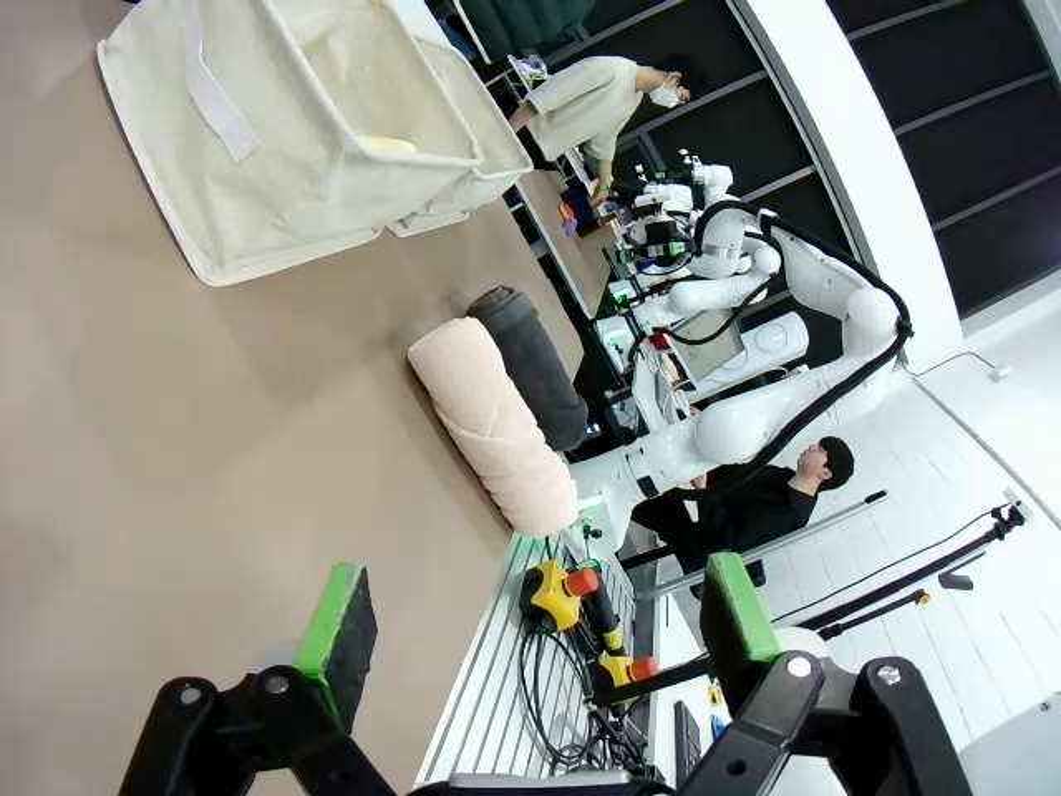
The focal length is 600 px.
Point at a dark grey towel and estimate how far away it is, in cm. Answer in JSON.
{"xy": [529, 368], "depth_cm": 67.5}
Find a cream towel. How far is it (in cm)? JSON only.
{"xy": [493, 428], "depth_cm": 52.2}
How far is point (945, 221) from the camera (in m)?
3.599
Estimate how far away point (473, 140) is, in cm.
53.5
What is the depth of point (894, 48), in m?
3.271
